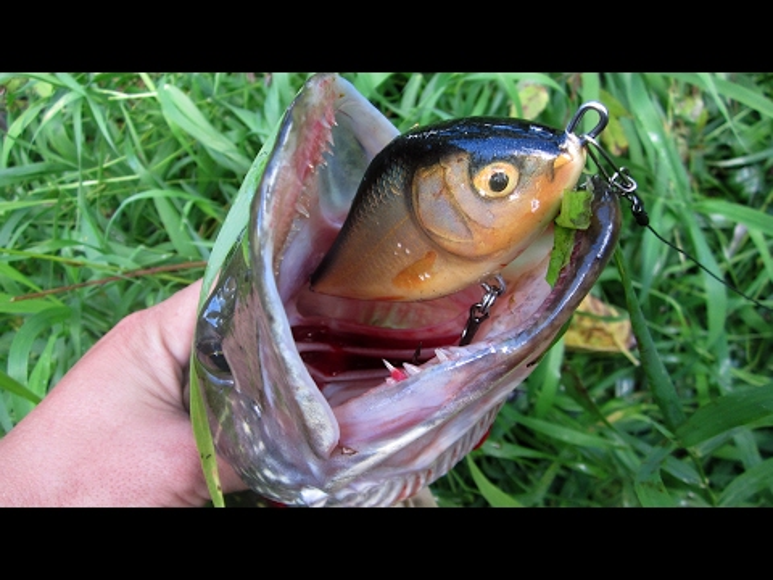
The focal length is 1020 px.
**Question:** Give me the direct distance from the spot at 686,429 to the lure eye seen at 496,179. Report lengths in metres. Just the number.
**Answer:** 0.147

**Question:** camera to the spot at 446,168 distance pls
Report lengths in metres. Just the number.
**Answer:** 0.252

**Question:** What's the z-distance of the fishing lure seen at 450,208 from the camera in metres? Just the number.
**Answer:** 0.256

**Question:** Between the spot at 686,429 and the treble hook seen at 482,308, which is further from where the shot was taken?
**Answer:** spot at 686,429

**Question:** Find the depth of the lure eye seen at 496,179. Report lengths in metres. Just the number.
**Answer:** 0.249

**Question:** Measure the treble hook seen at 482,308 to the fishing lure seen at 450,208, straight line. Report lengths in metres. Just the number.
**Answer:** 0.033

**Question:** Is the spot at 374,443 in excess of 0.1 meters from the lens?
**Answer:** Yes

